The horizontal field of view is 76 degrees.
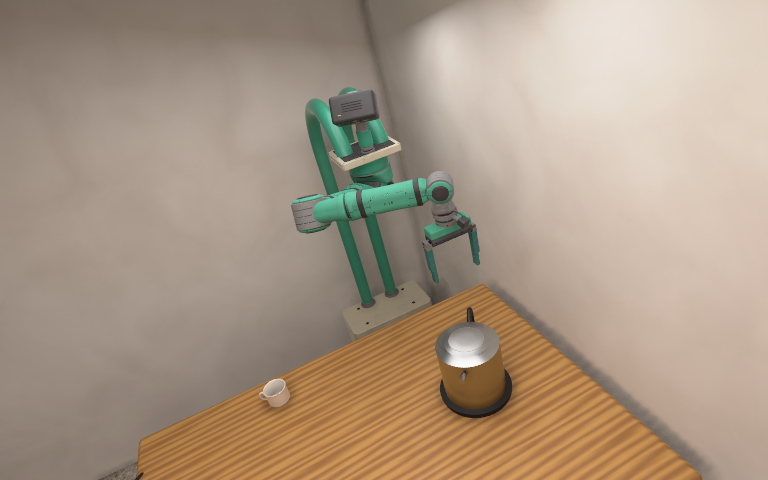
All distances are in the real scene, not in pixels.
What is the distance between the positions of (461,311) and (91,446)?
204.2cm

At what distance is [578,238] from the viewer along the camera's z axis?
1.33m

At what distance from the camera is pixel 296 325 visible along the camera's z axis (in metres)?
2.65

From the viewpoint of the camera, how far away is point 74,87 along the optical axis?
1.87m

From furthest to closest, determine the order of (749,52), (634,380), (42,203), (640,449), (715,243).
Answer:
(42,203) > (634,380) > (640,449) > (715,243) > (749,52)

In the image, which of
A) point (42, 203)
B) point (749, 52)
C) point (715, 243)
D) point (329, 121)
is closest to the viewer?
point (749, 52)

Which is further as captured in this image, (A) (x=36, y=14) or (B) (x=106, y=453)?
(B) (x=106, y=453)

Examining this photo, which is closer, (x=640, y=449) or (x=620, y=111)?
(x=620, y=111)

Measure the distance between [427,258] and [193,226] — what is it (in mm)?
1304

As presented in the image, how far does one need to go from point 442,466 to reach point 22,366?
1989 millimetres

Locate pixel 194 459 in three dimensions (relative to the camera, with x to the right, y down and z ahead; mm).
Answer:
(-606, 702, 1566)

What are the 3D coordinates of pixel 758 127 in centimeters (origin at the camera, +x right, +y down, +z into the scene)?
(58.7, -17.6, 76.8)

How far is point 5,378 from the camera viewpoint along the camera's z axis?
220.1 centimetres

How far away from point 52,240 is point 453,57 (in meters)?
1.78

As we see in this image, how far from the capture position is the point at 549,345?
1623mm

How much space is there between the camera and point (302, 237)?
2.46 meters

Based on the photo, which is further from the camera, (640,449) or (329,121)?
(329,121)

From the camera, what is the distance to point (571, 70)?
1103mm

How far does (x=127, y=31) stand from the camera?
1858 mm

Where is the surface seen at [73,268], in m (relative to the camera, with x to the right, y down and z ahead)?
(-1.346, 0.124, 2.122)

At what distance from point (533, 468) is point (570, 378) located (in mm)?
328

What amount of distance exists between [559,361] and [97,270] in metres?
1.94

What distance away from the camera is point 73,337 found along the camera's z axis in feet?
7.35
